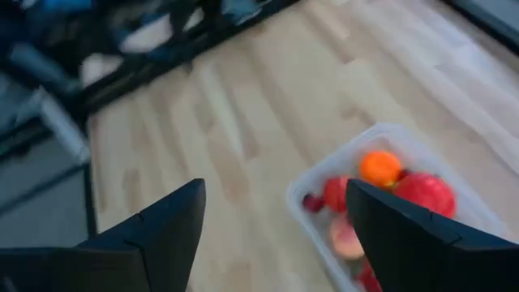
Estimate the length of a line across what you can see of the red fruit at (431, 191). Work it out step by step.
True span ≈ 6.0 cm
Edges: (402, 179), (455, 202)
Apparent span = √((455 - 402)² + (202 - 179)²) = 58 px
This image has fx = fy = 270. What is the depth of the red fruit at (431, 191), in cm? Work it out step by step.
Depth = focal length · true span / apparent span = 270 · 6.0 / 58 = 27.9 cm
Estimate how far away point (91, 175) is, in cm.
50.6
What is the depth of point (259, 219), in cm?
38.9
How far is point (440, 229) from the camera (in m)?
0.065
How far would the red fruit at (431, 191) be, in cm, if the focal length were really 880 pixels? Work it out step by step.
Depth = focal length · true span / apparent span = 880 · 6.0 / 58 = 91.0 cm
